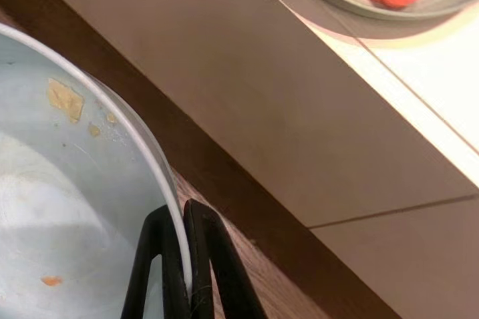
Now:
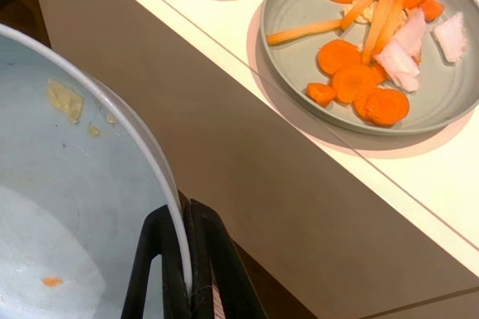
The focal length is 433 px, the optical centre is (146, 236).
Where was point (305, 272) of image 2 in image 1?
[288, 174]
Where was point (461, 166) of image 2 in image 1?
[475, 57]
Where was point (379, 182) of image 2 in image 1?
[382, 78]
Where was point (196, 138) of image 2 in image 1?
[173, 23]
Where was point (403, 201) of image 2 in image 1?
[407, 100]
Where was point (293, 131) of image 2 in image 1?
[289, 15]
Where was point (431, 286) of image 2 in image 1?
[423, 193]
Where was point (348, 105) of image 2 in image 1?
out of view
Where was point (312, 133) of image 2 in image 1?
[311, 18]
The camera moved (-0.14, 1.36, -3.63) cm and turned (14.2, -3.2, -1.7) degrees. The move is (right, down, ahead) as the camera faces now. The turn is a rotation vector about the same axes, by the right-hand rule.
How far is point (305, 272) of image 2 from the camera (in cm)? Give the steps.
Same point in image 1: (288, 174)
Lens distortion: small
With the camera's turn undone = (288, 174) rotated by (-14.2, 3.2, 1.7) degrees = (315, 286)
Shift in y = 286 - 272 = 14 px
Pixels from centre = 286 - 236 = 50 px
Depth = (focal length · move down - pixels from centre · move ahead) / shift = (433 · 1.36 - 50 · (-3.63)) / 14 = (588.88 - (-181.5)) / 14 = 770.38 / 14 = 55.0 cm
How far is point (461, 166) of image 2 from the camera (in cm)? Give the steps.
Same point in image 1: (475, 57)
Lens distortion: too large to triangulate
Depth ≈ 35.2 cm
